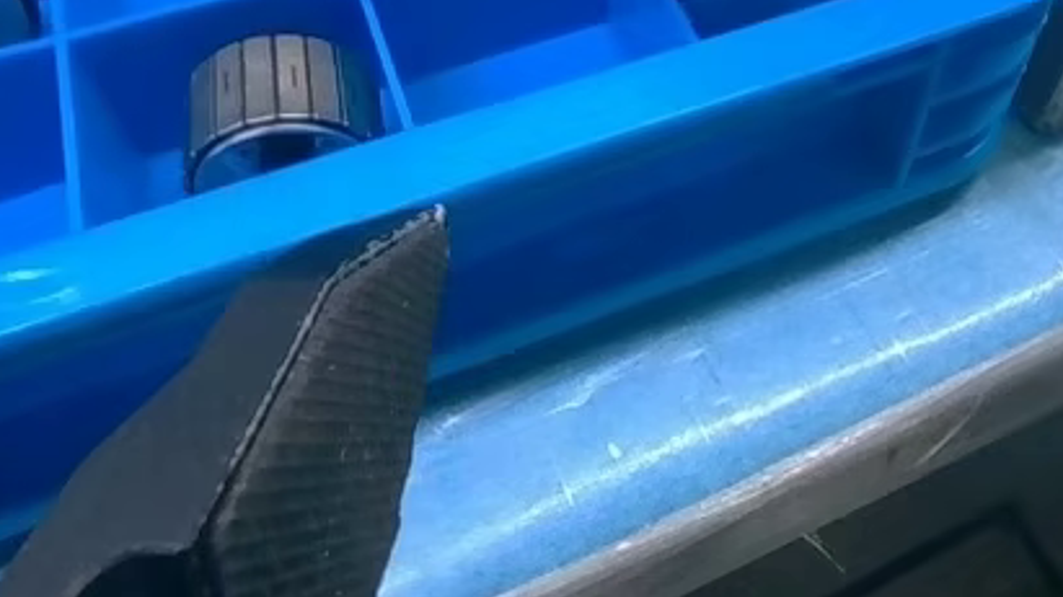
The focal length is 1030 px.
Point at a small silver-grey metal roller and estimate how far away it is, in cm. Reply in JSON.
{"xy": [280, 102], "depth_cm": 17.5}
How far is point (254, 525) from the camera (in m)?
0.064
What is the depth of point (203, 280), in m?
0.130
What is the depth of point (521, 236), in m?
0.158
